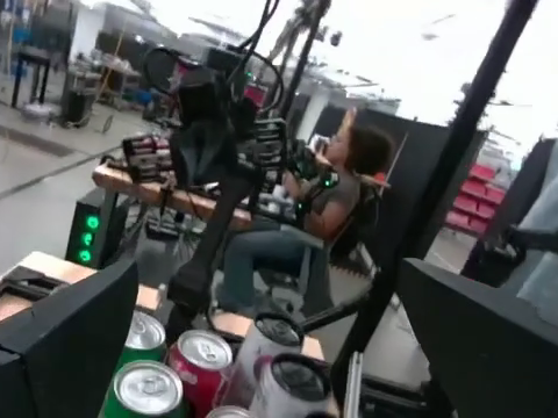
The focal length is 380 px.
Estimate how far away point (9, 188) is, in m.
3.313
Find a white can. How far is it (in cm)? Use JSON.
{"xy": [274, 337], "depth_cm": 36.4}
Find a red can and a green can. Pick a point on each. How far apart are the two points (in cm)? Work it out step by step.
Red can: at (200, 355), depth ≈ 35.7 cm
Green can: at (145, 337), depth ≈ 35.0 cm
Offset in the image plane ≈ 5.4 cm
Depth offset = 35.7 − 35.0 = 0.7 cm
Total distance = √(offset in the image plane² + depth offset²) = √(5.4² + 0.7²) = 5.4 cm
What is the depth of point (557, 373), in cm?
6.0
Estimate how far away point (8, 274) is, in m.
0.807
